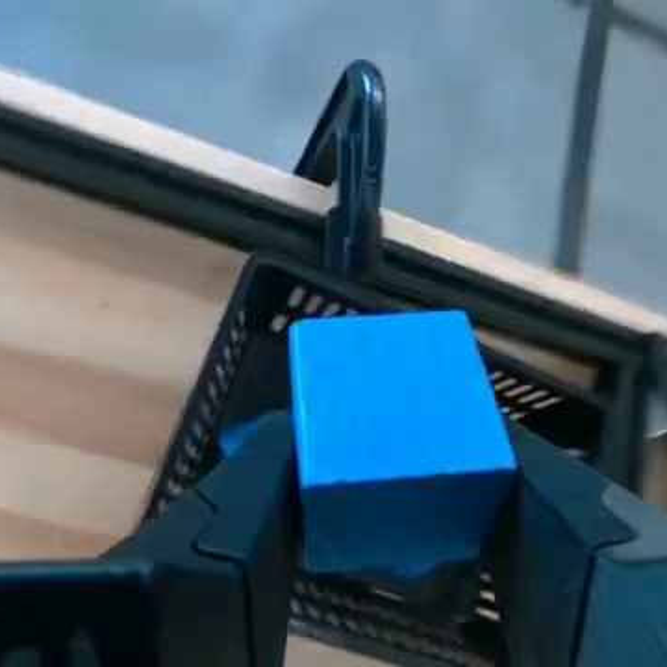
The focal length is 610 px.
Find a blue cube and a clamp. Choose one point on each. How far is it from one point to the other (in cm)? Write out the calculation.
Blue cube: at (395, 436), depth: about 8.3 cm
Clamp: at (354, 169), depth: about 24.3 cm
Gap in the image plane: about 8.0 cm
Depth gap = 24.3 - 8.3 = 16.0 cm
Straight-line distance = sqrt(gap in the image plane^2 + depth gap^2) = sqrt(8.0^2 + 16.0^2) = 17.9 cm
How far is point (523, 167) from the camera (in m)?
1.333
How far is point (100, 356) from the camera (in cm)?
23.8
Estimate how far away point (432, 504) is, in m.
0.084
